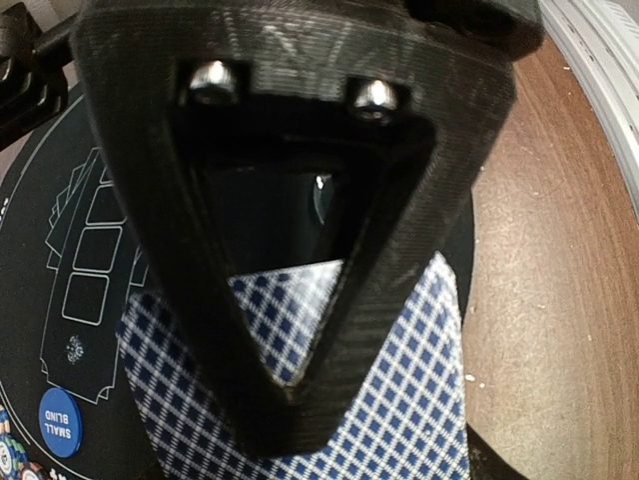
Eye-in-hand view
Give me the depth of the point at (78, 385). No need to be exact.
=> 6 inches
Nearer to camera: the point at (526, 164), or the point at (512, 315)?
=> the point at (512, 315)
From the camera, how far is the point at (329, 137)? No need to be exact.
=> 2 inches
Give the 3D distance separating the point at (526, 164) and the point at (532, 63). No need to be exact.
=> 4 inches
Judging from the image, how far is the point at (329, 137) from the point at (288, 225)? No need to be exact.
=> 5 inches
Work out how far the point at (532, 63) is from the camera's viewpoint. No need to be exact.
=> 8 inches
How far into the scene is the point at (288, 225), counting from the camera? No need to be exact.
=> 7 inches
what is distance between the point at (581, 442) and the point at (78, 385)
No need to be exact.
=> 12 inches
